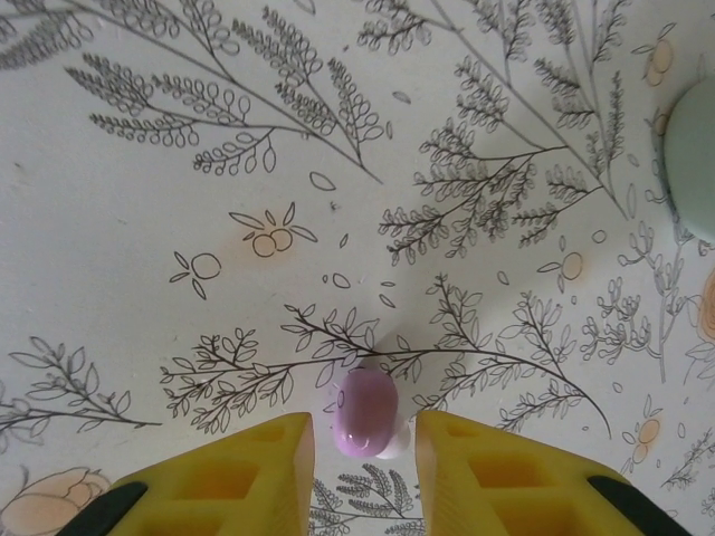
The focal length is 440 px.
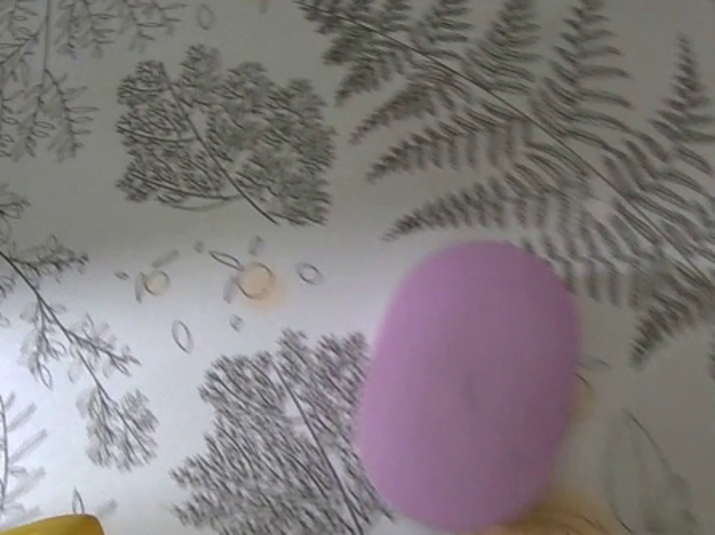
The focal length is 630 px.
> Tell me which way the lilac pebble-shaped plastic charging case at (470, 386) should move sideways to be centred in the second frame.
left
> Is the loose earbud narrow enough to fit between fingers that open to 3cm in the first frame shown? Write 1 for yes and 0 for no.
1
